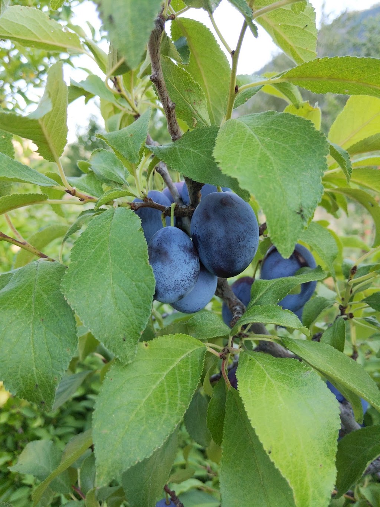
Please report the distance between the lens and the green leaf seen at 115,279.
About 22.3cm
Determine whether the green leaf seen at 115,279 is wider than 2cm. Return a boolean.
True
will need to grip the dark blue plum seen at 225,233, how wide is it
About 3.4cm
